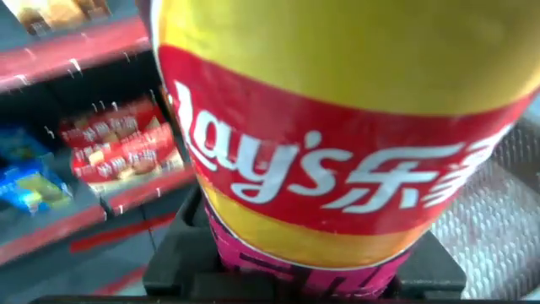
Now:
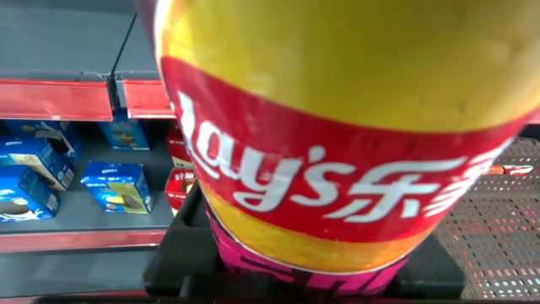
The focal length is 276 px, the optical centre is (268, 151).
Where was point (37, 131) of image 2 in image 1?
out of view
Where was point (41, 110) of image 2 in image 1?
out of view
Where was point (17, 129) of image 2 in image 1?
out of view
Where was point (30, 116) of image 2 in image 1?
out of view
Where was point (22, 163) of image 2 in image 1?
out of view
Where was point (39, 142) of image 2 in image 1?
out of view
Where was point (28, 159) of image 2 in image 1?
out of view
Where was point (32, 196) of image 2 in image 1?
out of view
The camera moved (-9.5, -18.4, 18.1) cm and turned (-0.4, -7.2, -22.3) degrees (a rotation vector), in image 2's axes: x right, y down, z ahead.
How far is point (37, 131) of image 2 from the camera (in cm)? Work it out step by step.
Same point in image 1: out of view, so can't triangulate
Depth ≈ 40.9 cm
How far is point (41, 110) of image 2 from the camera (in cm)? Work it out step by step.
Same point in image 1: out of view, so can't triangulate
Depth ≈ 23.8 cm
